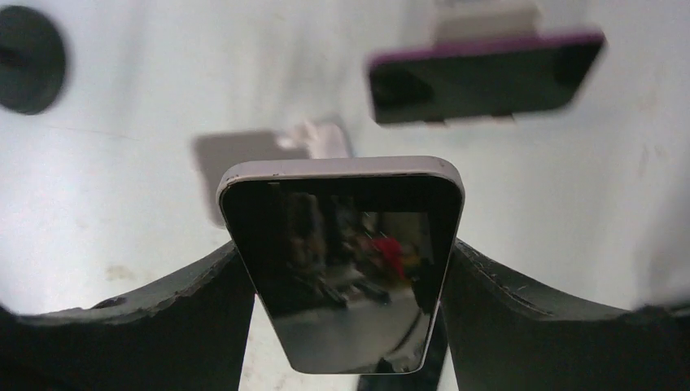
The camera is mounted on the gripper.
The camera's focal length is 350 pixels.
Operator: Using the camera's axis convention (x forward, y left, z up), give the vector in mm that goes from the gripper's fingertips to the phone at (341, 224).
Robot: [-42, 1, 9]
